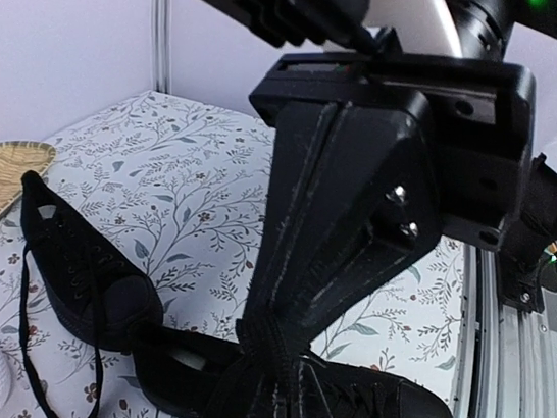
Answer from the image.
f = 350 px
<question>In photo terms, if a rope tied to the flowered table cover at 164,171 is pulled leftwards, does the flowered table cover at 164,171 move away from the centre or toward the centre?</question>
<answer>away from the centre</answer>
<question>Relative to the dark shoe at 73,256, is a leftward gripper move in the camera view a move toward or away from it?</question>
<answer>toward</answer>
<question>As the wrist camera sees it, which direction, left or right, brings the gripper toward contact with the dark shoe at 73,256?</question>
<answer>left</answer>
